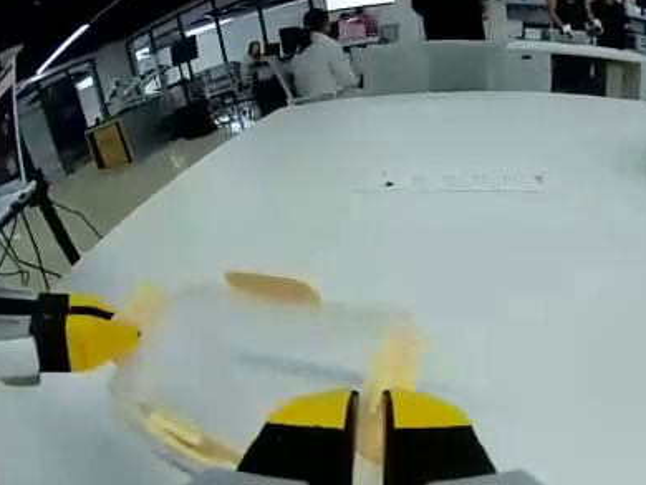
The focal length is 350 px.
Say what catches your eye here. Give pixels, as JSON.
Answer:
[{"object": "container", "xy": [255, 360]}]

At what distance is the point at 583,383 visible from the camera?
176 mm

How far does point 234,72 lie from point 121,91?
5.564 ft

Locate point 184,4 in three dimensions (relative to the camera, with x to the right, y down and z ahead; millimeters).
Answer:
(-2361, -3716, 4310)

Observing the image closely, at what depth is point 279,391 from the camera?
0.214 m

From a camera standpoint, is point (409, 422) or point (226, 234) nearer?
point (409, 422)

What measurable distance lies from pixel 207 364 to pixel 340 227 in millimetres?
217

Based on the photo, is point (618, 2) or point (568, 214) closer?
point (568, 214)

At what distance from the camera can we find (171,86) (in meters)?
4.199

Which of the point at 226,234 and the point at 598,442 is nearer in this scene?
the point at 598,442

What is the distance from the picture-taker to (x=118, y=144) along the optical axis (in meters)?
3.779

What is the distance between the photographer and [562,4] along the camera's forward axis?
214.0 centimetres

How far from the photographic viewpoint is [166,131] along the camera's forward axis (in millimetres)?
4267

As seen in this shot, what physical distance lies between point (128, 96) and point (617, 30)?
19.616 ft

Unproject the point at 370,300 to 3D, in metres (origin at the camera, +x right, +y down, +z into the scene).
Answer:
(0.041, 0.051, 0.302)

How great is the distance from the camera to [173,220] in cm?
53.4

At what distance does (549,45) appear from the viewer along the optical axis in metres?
1.956

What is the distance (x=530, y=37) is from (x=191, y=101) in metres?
4.518
